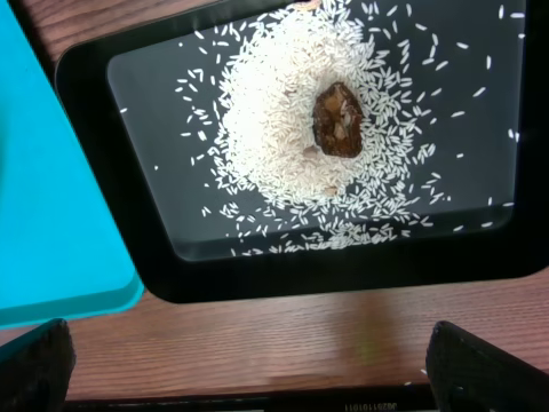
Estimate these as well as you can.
The spot at pixel (104, 148) has a depth from the camera of 245 millimeters.
In camera coordinates, the spot at pixel (303, 171) has a depth of 254 millimeters.
The camera sees the spot at pixel (340, 47) at a depth of 217 millimeters.
Looking through the camera, the spot at pixel (502, 129) is about 231 millimeters away.
